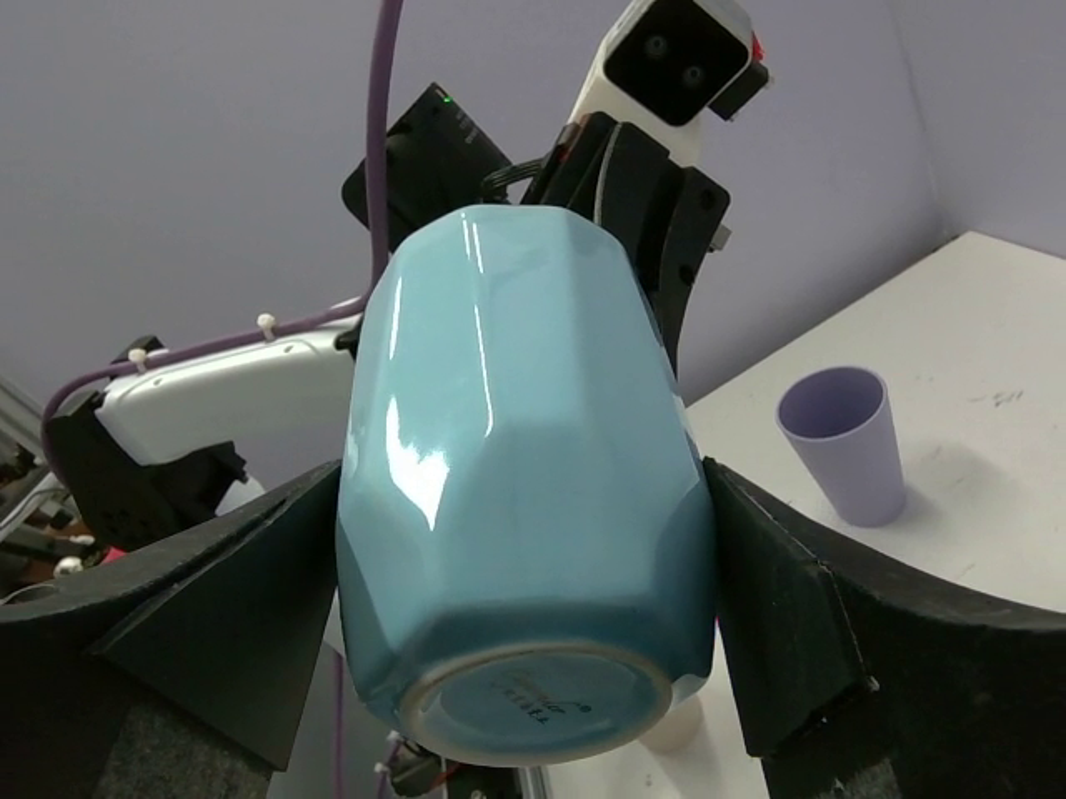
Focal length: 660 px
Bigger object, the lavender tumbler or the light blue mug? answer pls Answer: the lavender tumbler
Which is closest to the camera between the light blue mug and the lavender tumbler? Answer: the light blue mug
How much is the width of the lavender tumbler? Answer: 7.4 centimetres
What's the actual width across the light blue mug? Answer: 6.8 centimetres
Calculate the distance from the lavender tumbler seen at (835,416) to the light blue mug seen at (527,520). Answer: 54.2 centimetres
